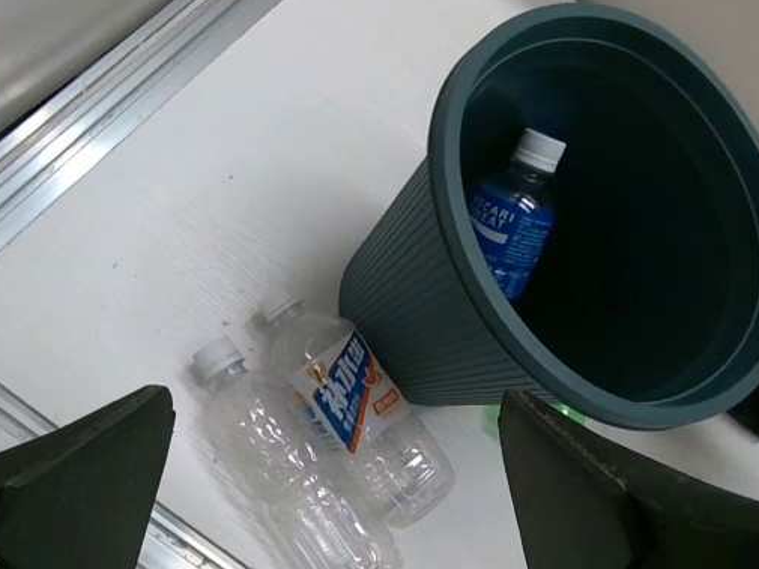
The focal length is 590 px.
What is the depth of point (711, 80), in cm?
34.0
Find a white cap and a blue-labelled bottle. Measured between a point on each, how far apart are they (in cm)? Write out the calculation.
White cap: at (537, 149), depth ≈ 39.0 cm
Blue-labelled bottle: at (510, 207), depth ≈ 39.5 cm
Gap across the image ≈ 4.2 cm
Depth gap = 39.5 - 39.0 = 0.5 cm
Straight-line distance = √(gap across the image² + depth gap²) = √(4.2² + 0.5²) = 4.2 cm
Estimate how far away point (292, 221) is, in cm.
50.0
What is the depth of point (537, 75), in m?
0.347
